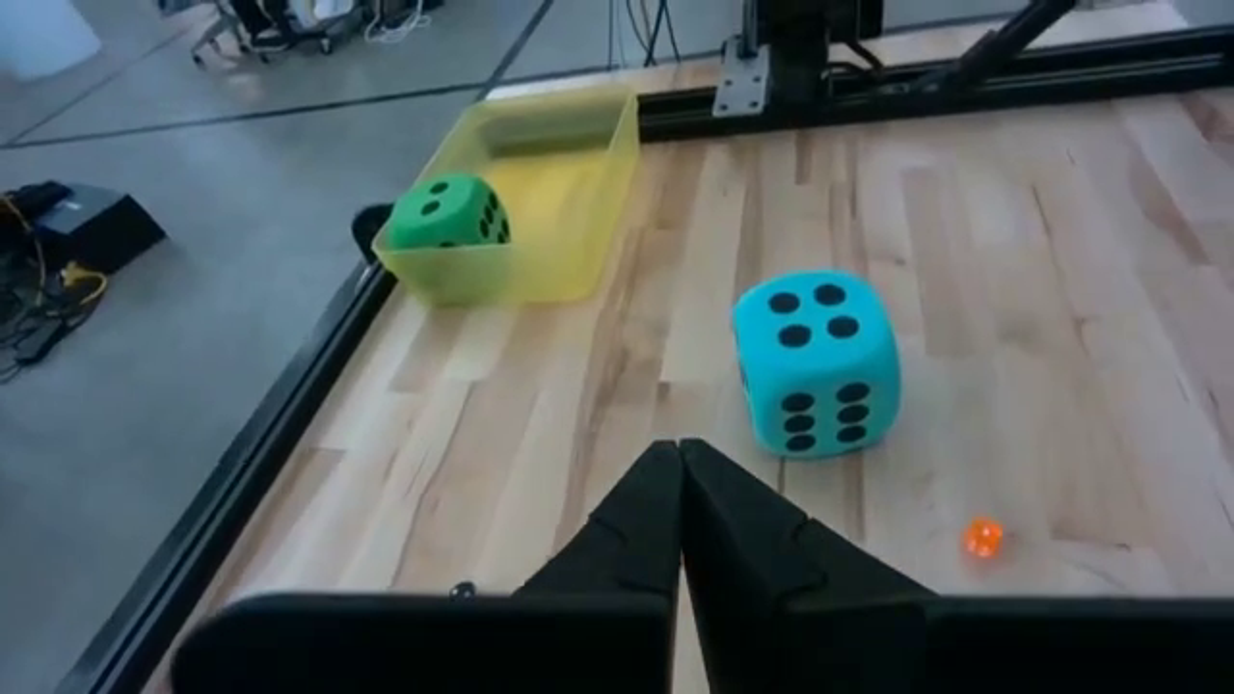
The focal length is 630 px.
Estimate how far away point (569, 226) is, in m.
0.588
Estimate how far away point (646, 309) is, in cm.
48.8
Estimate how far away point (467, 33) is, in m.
3.833
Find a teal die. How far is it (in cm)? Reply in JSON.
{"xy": [814, 363], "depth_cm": 31.8}
